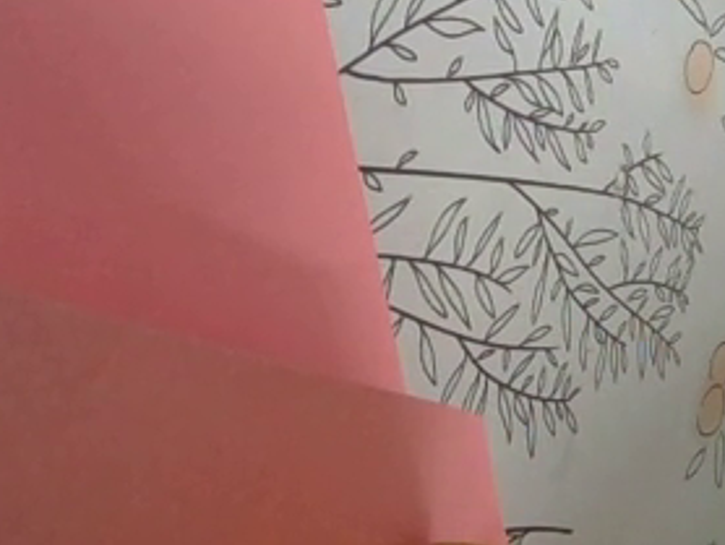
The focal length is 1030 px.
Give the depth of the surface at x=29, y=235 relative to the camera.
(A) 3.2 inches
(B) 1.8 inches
(A)
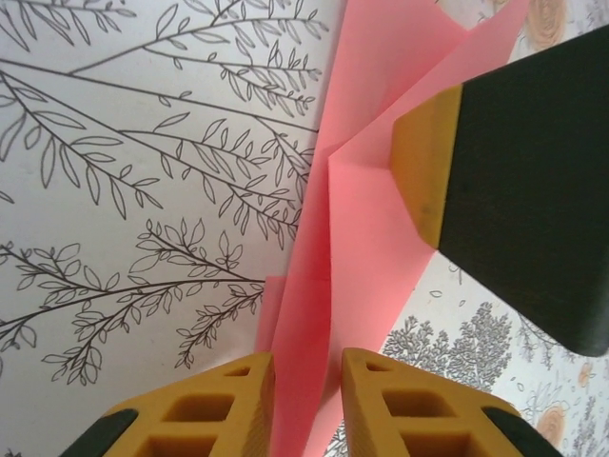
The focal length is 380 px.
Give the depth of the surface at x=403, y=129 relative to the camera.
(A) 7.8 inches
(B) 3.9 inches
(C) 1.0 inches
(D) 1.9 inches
(B)
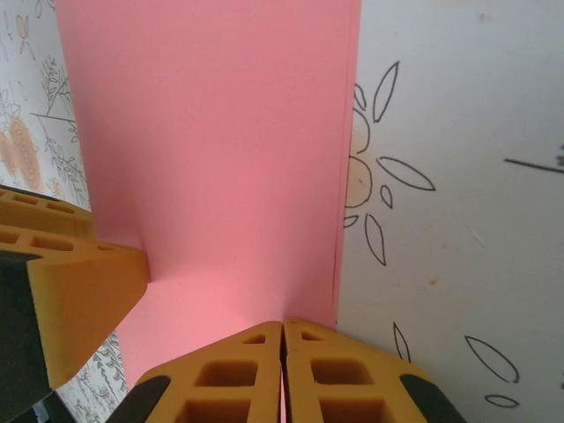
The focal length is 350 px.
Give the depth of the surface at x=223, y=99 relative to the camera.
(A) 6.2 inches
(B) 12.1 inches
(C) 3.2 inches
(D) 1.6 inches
(C)
